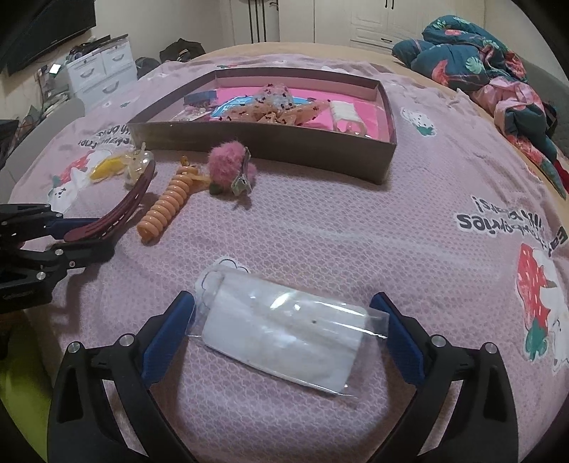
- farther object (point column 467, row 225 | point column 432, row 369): Point column 467, row 225
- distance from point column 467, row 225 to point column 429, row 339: 12.6 cm
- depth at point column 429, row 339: 6.3 cm
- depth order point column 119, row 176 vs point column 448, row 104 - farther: Point column 448, row 104
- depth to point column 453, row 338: 8.4 cm
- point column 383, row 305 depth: 9.4 cm
